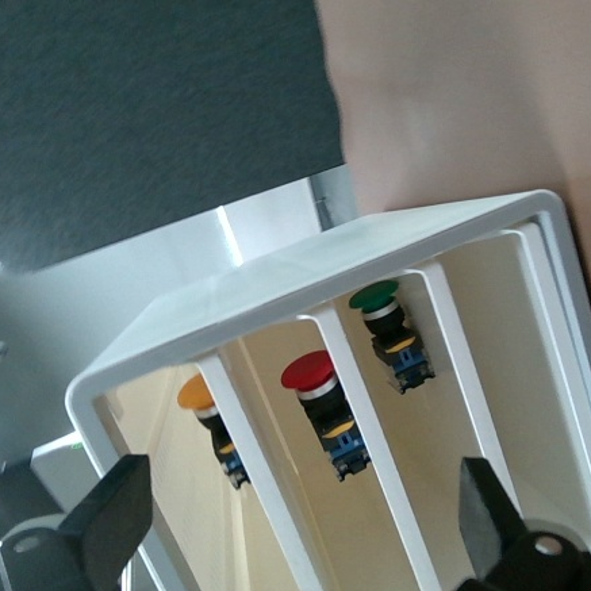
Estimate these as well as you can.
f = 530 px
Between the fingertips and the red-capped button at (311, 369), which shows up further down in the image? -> the fingertips
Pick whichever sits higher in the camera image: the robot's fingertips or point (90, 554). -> the robot's fingertips
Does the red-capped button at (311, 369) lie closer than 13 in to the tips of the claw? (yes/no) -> yes
